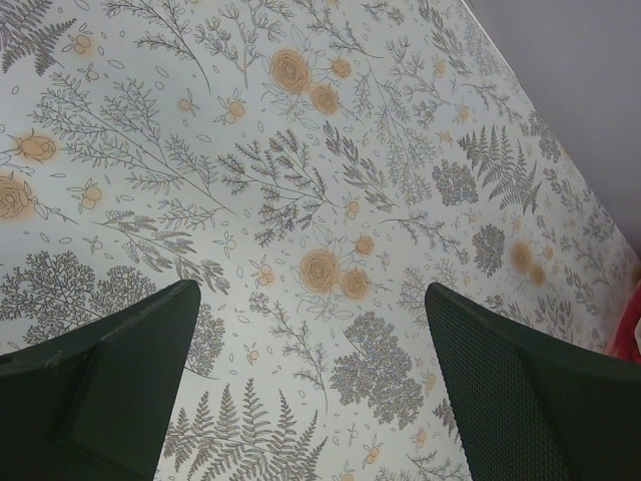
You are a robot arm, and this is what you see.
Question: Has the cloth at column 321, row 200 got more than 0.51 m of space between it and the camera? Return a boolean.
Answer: False

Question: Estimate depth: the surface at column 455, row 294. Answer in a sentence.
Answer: The range from the camera to the surface at column 455, row 294 is 0.127 m.

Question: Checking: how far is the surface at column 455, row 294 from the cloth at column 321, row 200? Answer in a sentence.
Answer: The surface at column 455, row 294 and the cloth at column 321, row 200 sit about 0.245 m from each other.

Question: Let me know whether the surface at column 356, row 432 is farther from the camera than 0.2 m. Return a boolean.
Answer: True

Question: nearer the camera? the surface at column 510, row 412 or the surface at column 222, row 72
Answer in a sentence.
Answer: Of the two, the surface at column 510, row 412 and the surface at column 222, row 72, the one nearest the camera is the surface at column 510, row 412.

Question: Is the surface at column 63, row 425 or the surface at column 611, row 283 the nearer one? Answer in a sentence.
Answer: In this photo, of the surface at column 63, row 425 and the surface at column 611, row 283, the one closer to the camera is the surface at column 63, row 425.

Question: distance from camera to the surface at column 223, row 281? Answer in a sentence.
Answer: The distance from the camera to the surface at column 223, row 281 is 0.319 m.

